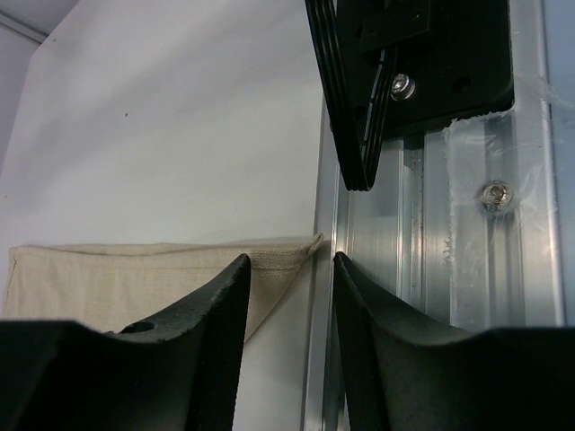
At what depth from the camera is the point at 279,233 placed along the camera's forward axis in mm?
175

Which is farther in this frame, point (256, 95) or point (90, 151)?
point (90, 151)

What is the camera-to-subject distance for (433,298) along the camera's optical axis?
4.76 inches

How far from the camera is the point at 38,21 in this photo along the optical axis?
0.665 meters

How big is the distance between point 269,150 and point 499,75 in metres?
0.113

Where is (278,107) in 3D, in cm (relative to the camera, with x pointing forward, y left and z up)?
(19.5, 0.7, 6.1)

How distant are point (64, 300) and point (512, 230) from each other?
357 mm

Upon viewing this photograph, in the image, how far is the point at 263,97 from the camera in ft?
0.675

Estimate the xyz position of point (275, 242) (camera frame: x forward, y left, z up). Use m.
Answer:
(0.176, 0.008, -0.013)

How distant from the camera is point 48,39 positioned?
599mm

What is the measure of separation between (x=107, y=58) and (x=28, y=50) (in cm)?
45.3

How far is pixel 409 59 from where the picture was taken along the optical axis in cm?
13.5

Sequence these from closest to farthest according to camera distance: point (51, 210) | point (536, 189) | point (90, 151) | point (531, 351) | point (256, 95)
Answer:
point (531, 351), point (536, 189), point (256, 95), point (90, 151), point (51, 210)

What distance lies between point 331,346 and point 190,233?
120mm

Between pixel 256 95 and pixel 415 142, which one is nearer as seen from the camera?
pixel 415 142

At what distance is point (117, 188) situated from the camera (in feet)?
0.992

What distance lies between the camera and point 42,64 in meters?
0.590

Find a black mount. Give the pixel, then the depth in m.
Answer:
(404,63), 0.136 m
